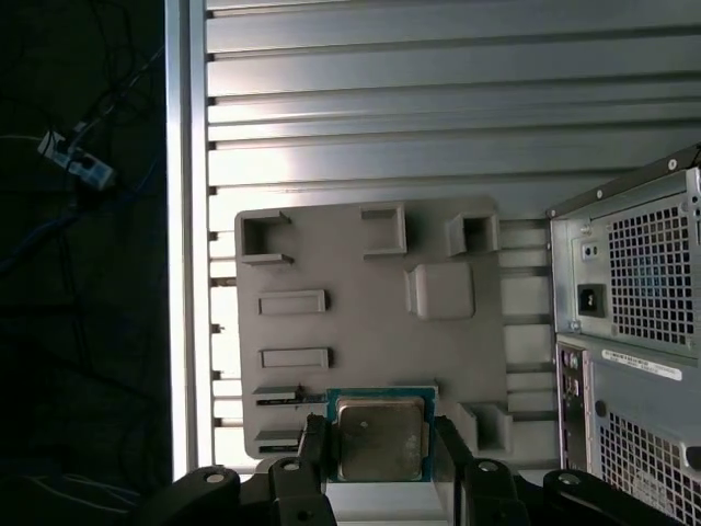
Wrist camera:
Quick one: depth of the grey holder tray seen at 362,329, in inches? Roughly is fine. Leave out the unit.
14
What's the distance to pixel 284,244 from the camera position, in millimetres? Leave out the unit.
363
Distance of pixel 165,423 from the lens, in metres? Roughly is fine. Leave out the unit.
1.20
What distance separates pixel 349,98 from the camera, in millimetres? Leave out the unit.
372
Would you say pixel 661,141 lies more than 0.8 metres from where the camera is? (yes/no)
no
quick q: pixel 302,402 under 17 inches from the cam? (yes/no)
yes
